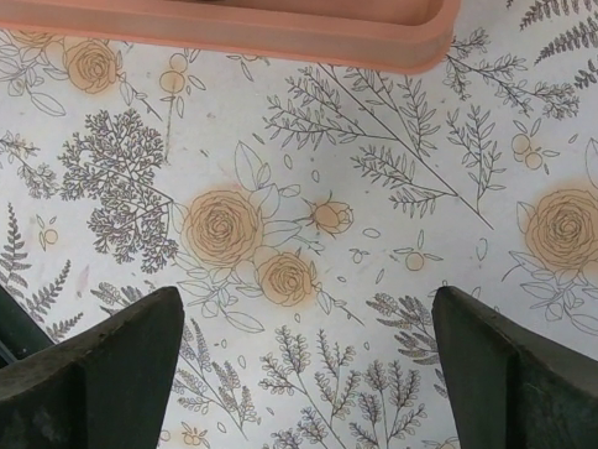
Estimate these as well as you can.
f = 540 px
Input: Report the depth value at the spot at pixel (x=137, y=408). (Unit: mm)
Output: I'd say 112 mm.
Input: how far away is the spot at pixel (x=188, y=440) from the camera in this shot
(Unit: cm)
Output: Maybe 27.8 cm.
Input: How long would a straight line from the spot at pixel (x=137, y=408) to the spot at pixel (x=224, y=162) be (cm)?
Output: My estimate is 17.3 cm.
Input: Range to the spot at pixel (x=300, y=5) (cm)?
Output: 24.9 cm from the camera.
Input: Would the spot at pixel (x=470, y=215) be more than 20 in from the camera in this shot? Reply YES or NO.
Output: NO.
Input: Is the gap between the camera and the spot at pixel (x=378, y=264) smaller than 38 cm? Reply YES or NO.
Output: YES.
